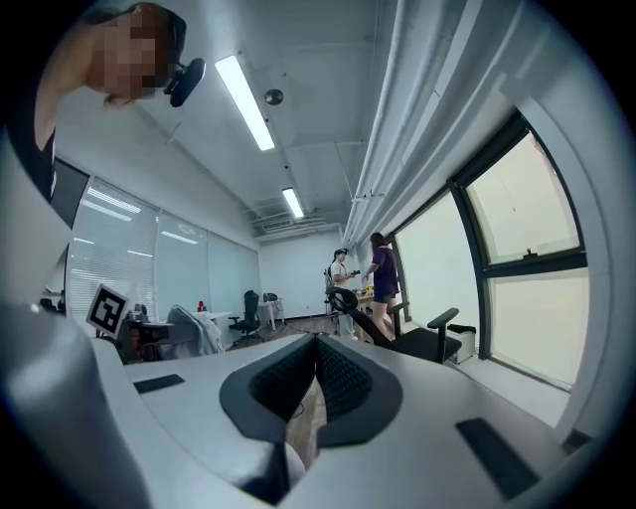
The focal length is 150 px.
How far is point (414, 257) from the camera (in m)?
2.178
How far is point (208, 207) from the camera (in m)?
2.655
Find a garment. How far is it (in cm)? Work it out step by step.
Pixel: (385, 278)
Edges: (385, 246), (386, 294)
Span in the image = √((386 - 385)² + (294 - 246)²) = 48 px
Actual span ≈ 62.0 cm
Depth = focal length · actual span / span in the image = 150 · 62.0 / 48 = 193.8 cm
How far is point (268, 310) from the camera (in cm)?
455.7
